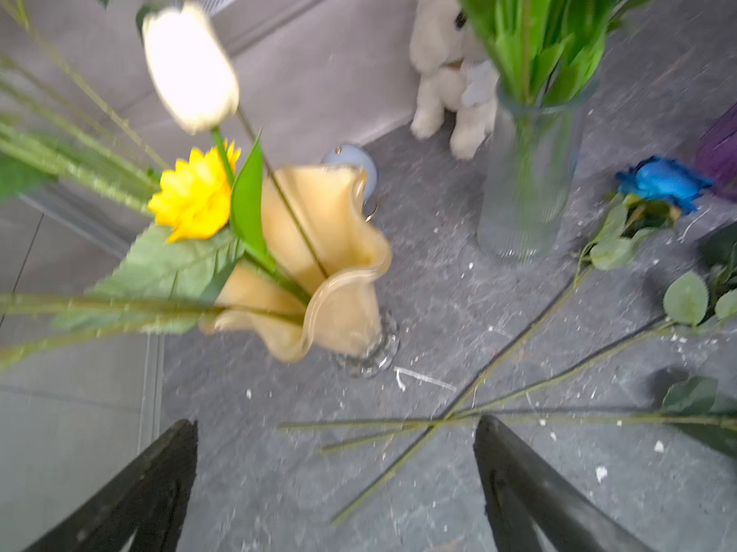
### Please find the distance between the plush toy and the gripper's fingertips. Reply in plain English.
Straight-line range from the fingertips to the plush toy: 0.429 m.

